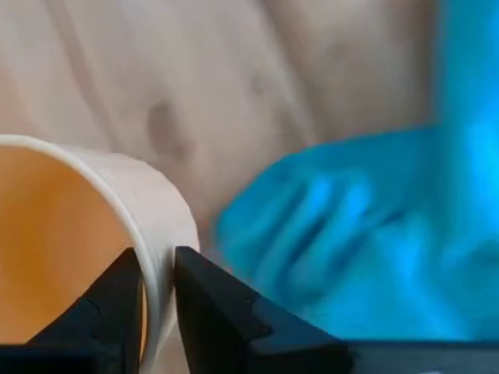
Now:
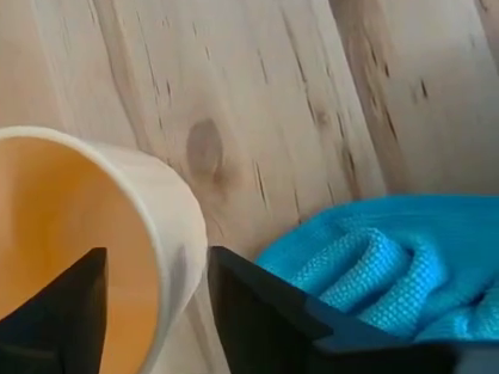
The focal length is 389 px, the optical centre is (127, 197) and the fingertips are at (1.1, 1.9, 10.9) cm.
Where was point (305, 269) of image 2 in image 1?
[257, 218]
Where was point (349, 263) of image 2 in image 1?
[291, 209]
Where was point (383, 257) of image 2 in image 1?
[318, 196]
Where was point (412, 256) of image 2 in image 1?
[341, 192]
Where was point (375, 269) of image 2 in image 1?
[313, 209]
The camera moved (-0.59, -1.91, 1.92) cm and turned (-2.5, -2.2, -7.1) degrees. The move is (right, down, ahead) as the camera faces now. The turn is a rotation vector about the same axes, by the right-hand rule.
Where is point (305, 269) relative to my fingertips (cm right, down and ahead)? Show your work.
In image 1: (257, 218)
Lens distortion: small
Without the rotation = (257, 218) rotated by (2.5, 2.2, 7.1) degrees = (271, 218)
Disparity in y = 218 - 269 = -51 px
Pixels from centre = 218 - 197 = 21 px
Depth = (focal length * move down - pixels from centre * move ahead) / disparity = (389 * (-1.91) - 21 * 1.92) / (-51) = (-742.99 - 40.32) / (-51) = -783.31 / (-51) = 15.4 cm
Right of the camera = (x - centre x) * depth / focal length = (305 - 127) * 15.4 / 389 = 7.0 cm
Down from the camera = (y - centre y) * depth / focal length = (269 - 197) * 15.4 / 389 = 2.9 cm
From the fingertips = (right, down, depth) - fingertips = (7.0, 2.9, 15.4) - (1.1, 1.9, 10.9) = (5.9, 1.0, 4.5) cm
Would closing now pinch that exact spot? no
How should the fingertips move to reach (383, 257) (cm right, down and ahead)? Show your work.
In image 1: (318, 196)
Lens distortion: small
Without the rotation = (318, 196) rotated by (2.5, 2.2, 7.1) degrees = (336, 204)
Disparity in y = 204 - 257 = -53 px
Pixels from centre = 204 - 197 = 7 px
Depth = (focal length * move down - pixels from centre * move ahead) / disparity = (389 * (-1.91) - 7 * 1.92) / (-53) = (-742.99 - 13.44) / (-53) = -756.43 / (-53) = 14.3 cm
Right of the camera: about 9.6 cm
Down from the camera: about 2.2 cm
From the fingertips = (right, down, depth) - fingertips = (9.6, 2.2, 14.3) - (1.1, 1.9, 10.9) = (8.5, 0.3, 3.4) cm
Would closing now pinch that exact spot? no
